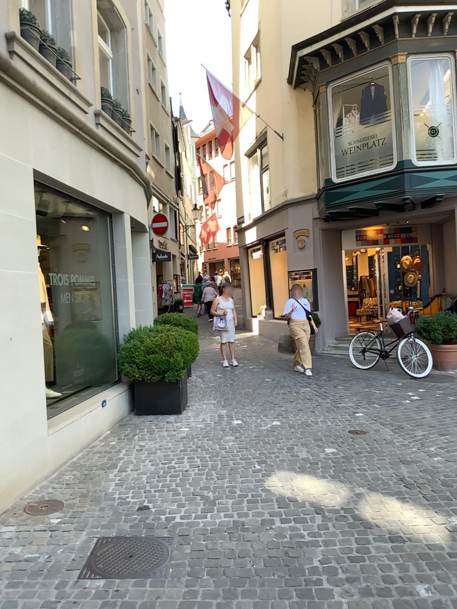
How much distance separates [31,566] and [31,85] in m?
3.66

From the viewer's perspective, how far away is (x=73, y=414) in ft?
16.1

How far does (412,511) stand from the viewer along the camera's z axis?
3564 mm

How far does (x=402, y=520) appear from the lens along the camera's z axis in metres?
3.43

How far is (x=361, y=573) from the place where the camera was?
283 centimetres

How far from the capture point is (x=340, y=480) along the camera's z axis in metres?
4.16

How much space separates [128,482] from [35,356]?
130 centimetres

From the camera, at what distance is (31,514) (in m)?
3.69

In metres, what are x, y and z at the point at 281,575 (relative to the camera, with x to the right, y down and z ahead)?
(0.29, 1.52, 2.82)

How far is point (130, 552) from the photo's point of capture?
123 inches

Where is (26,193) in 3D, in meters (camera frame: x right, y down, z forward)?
(-1.69, -0.92, 4.23)

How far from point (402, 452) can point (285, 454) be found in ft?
3.58

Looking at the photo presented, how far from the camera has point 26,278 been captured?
4133 millimetres

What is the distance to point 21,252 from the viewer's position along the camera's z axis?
13.5 ft

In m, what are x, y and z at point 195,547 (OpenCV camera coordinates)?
(-0.21, 1.53, 3.17)

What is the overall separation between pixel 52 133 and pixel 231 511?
3729mm
